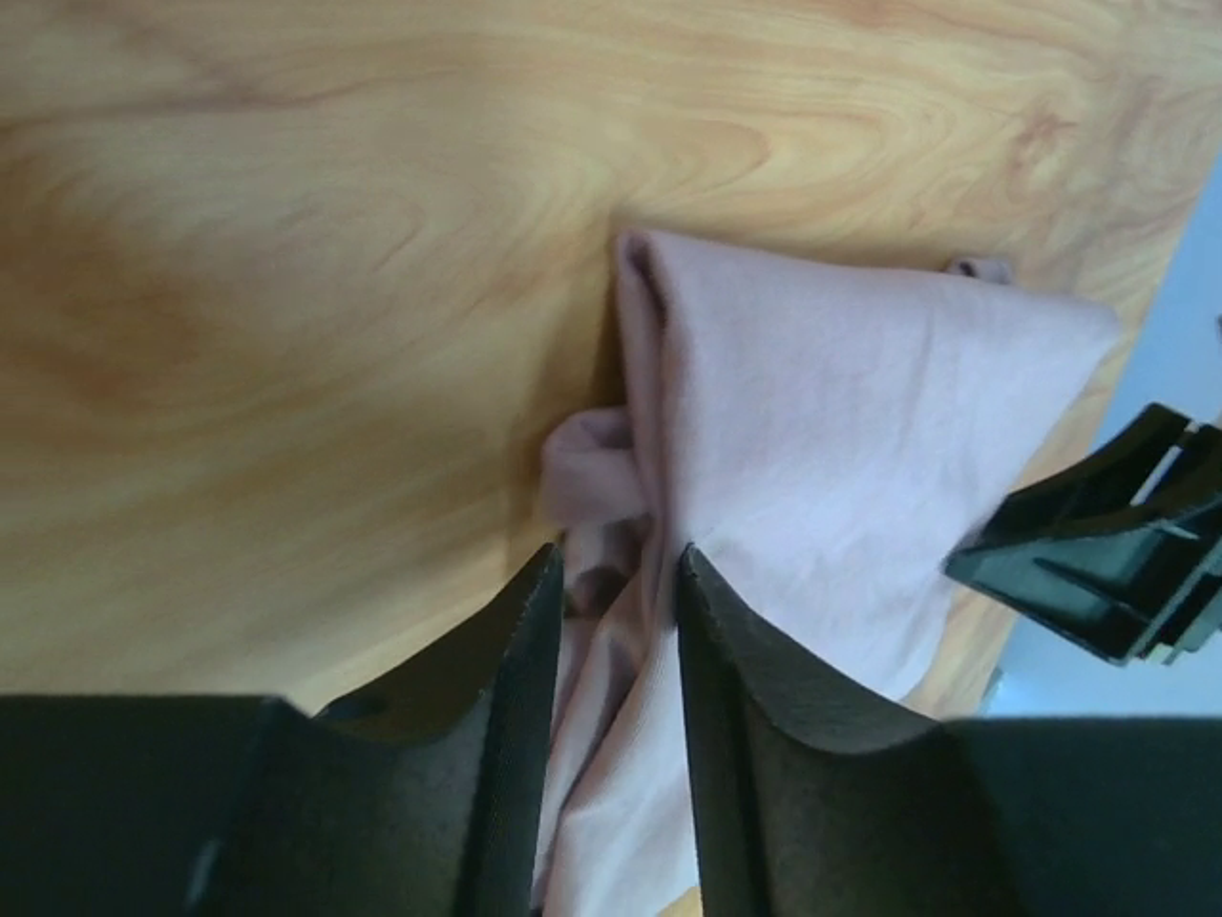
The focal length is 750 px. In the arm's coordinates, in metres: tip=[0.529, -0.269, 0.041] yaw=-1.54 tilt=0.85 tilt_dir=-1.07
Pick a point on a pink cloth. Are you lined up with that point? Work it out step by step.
Pink cloth: at (825, 421)
Spot straight below the gripper: (572, 538)
Error right in the image ≈ 0.072 m
Error up in the image ≈ 0.009 m
Image right, in the arm's axes = (cos(yaw), sin(yaw)) = (cos(-1.54), sin(-1.54)) = (0.031, -1.000)
Image up, in the arm's axes = (-sin(yaw), cos(yaw)) = (1.000, 0.031)
Move = error right * image right + error up * image up = 0.072 * (0.031, -1.000) + 0.009 * (1.000, 0.031) = (0.011, -0.072) m
New position = tip + move = (0.529, -0.269) + (0.011, -0.072) = (0.540, -0.341) m
Length of the move = sqrt(0.011^2 + (-0.072)^2) = 0.073 m
Lined up (within 0.02 m)? 0.073 >= 0.02, so no
